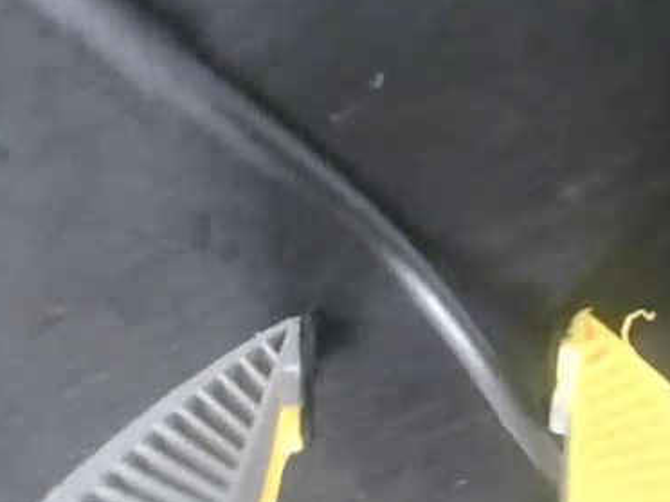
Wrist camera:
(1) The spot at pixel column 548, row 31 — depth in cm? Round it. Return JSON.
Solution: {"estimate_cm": 9}
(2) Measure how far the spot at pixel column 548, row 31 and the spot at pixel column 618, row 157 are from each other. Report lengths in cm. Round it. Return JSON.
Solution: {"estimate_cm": 2}
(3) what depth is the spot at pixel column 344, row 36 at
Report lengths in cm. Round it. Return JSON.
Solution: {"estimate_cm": 9}
